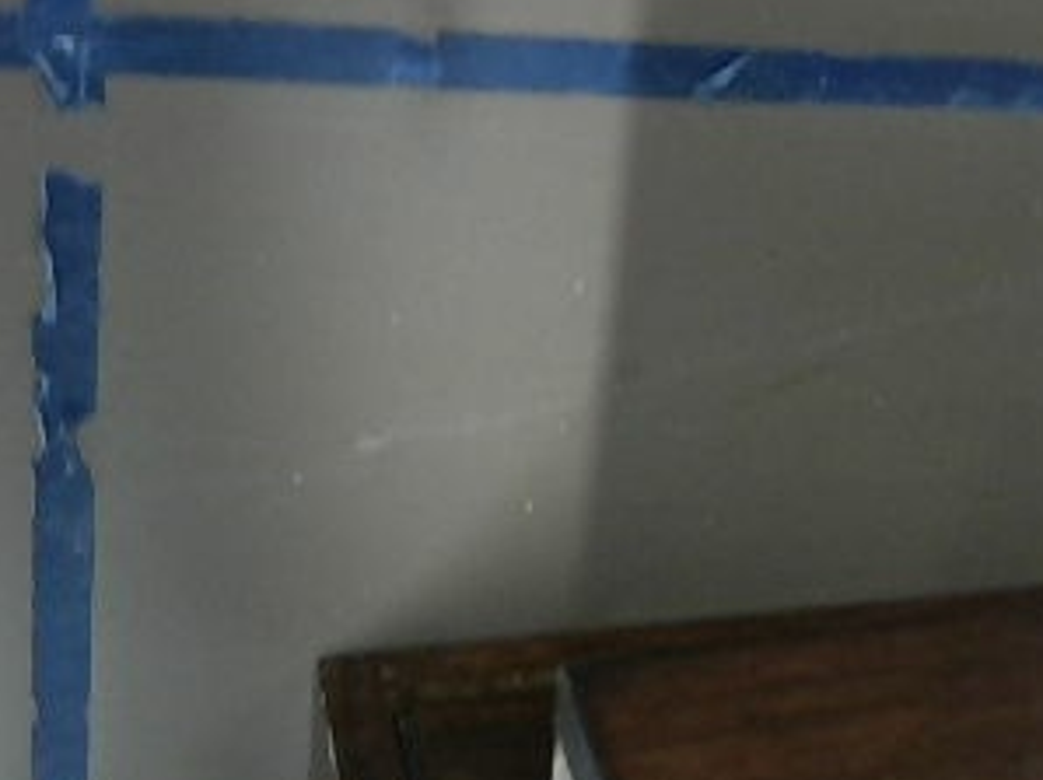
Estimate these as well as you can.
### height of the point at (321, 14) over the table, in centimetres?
0.0

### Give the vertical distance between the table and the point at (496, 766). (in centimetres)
3.5

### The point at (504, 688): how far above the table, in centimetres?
1.5

